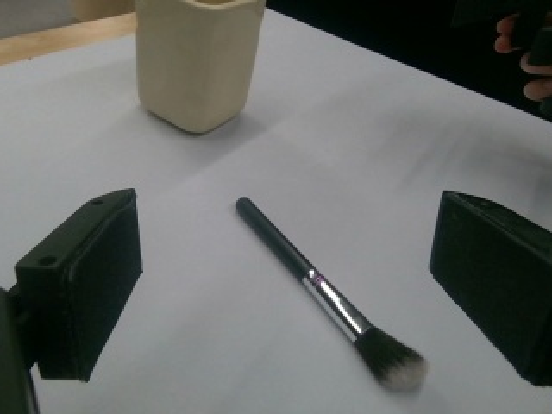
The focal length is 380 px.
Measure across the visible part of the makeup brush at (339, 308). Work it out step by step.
Physical size ~ 15.1 cm
Endpoints: (236, 205), (417, 386)
Apparent size = sqrt((417 - 236)**2 + (386 - 205)**2) = 256 px
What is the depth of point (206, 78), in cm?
28.4
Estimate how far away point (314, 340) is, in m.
0.208
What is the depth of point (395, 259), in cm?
26.4
